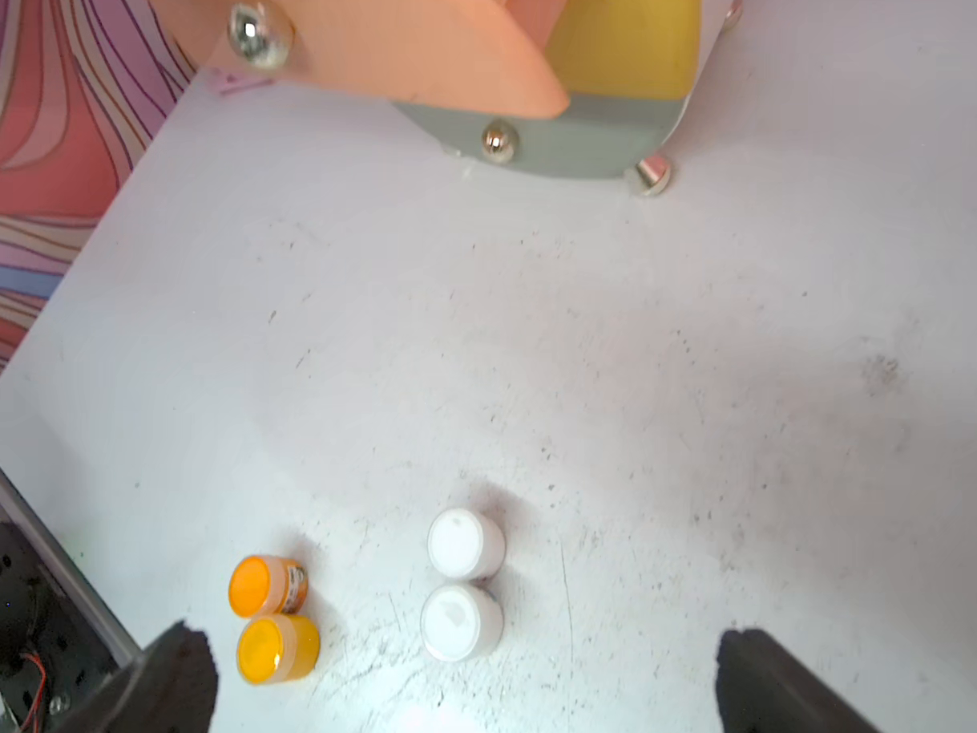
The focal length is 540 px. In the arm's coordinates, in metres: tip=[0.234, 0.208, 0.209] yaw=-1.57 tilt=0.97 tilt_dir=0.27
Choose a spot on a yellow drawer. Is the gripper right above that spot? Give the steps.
Yellow drawer: pixel (629, 15)
Going straight down, the gripper lands at: (625, 648)
Gap right in the picture ~ 0.045 m
Gap up in the picture ~ 0.218 m
Picture right, in the arm's axes = (cos(yaw), sin(yaw)) = (cos(-1.57), sin(-1.57)) = (0.001, -1.000)
Picture up, in the arm's axes = (-sin(yaw), cos(yaw)) = (1.000, 0.001)
Move = gap right * picture right + gap up * picture up = 0.045 * (0.001, -1.000) + 0.218 * (1.000, 0.001) = (0.218, -0.045) m
Target = tip + move = (0.234, 0.208) + (0.218, -0.045) = (0.452, 0.163) m
Distance to move = sqrt(0.218**2 + (-0.045)**2) = 0.223 m
Lined up (within 0.02 m)? 0.223 >= 0.02, so no
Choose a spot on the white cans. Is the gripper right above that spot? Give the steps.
White cans: pixel (463, 584)
Going straight down, the gripper lands at: (625, 648)
Gap right in the picture ~ -0.077 m
Gap up in the picture ~ 0.028 m
Picture right, in the arm's axes = (cos(yaw), sin(yaw)) = (cos(-1.57), sin(-1.57)) = (0.001, -1.000)
Picture up, in the arm's axes = (-sin(yaw), cos(yaw)) = (1.000, 0.001)
Move = gap right * picture right + gap up * picture up = -0.077 * (0.001, -1.000) + 0.028 * (1.000, 0.001) = (0.028, 0.077) m
Target = tip + move = (0.234, 0.208) + (0.028, 0.077) = (0.262, 0.285) m
Distance to move = sqrt(0.028**2 + 0.077**2) = 0.082 m
Lined up (within 0.02 m)? 0.082 >= 0.02, so no
